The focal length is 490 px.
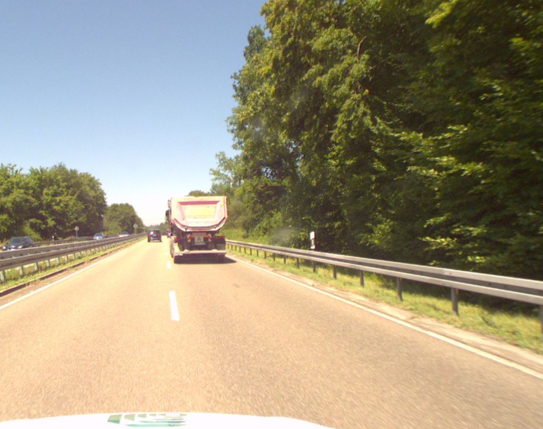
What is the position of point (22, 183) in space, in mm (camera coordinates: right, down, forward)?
(-30456, -3791, 54780)

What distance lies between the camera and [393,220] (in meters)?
16.5

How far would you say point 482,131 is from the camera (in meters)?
10.6

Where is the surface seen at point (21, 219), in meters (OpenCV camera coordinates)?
(-30.09, 0.59, 53.90)

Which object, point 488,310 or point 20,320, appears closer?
point 20,320

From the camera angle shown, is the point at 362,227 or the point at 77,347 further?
the point at 362,227

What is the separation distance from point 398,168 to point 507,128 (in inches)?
219

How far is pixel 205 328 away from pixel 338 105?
1117 centimetres

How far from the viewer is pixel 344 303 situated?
10.7 metres

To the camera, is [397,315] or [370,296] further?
[370,296]

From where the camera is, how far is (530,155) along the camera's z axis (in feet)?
32.4

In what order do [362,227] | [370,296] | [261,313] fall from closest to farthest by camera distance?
[261,313], [370,296], [362,227]

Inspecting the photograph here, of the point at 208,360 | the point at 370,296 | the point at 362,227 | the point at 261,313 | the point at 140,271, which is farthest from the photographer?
the point at 362,227

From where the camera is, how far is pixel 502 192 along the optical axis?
35.0ft

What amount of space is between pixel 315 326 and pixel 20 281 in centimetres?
939

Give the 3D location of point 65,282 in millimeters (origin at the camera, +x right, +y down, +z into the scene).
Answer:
(-6487, 2122, 14357)

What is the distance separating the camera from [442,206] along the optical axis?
38.6 ft

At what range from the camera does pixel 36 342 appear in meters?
6.23

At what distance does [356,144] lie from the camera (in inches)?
780

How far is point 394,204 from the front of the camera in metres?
16.0

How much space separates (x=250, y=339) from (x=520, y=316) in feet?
18.0

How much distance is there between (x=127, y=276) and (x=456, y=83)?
10.9m

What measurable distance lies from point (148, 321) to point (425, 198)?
804 cm
